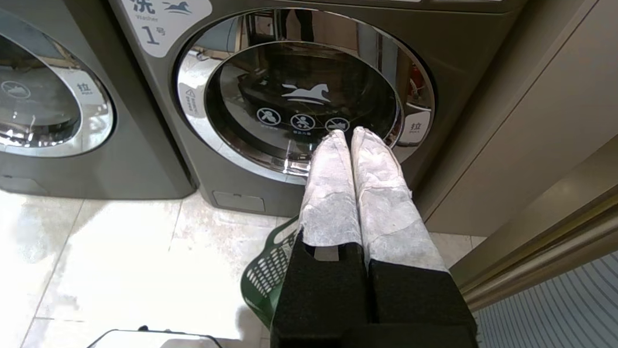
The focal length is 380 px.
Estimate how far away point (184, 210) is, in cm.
127.0
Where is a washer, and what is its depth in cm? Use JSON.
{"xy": [55, 131], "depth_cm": 94.0}
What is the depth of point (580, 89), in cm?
66.2
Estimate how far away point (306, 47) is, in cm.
64.4
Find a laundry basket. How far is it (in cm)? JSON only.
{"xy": [263, 276], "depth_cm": 97.5}
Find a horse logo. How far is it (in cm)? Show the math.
Pixel: (309, 96)
Edge pixels: (284, 94), (322, 94)
Size in the image = 322 - 284 = 38 px
Actual size ≈ 7.6 cm
Distance from the camera = focal length · actual size / size in the image = 380 · 7.6 / 38 = 76.0 cm
